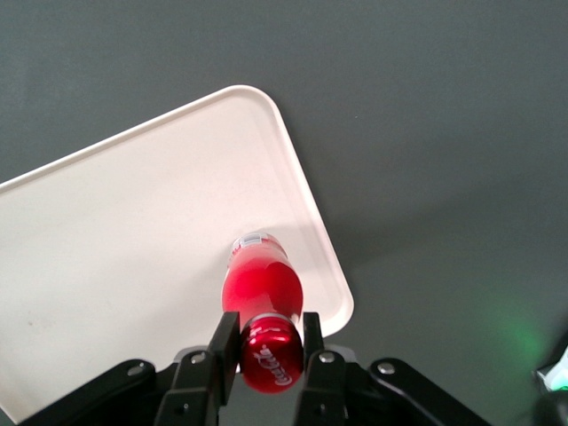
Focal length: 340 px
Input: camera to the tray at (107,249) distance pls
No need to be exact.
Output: 32 cm
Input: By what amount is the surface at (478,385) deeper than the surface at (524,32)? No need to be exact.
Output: 12 cm
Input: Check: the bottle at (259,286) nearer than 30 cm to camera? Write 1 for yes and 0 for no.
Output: 1
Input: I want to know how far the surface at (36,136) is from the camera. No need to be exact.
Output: 28 cm
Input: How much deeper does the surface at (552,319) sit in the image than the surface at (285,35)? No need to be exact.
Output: 12 cm
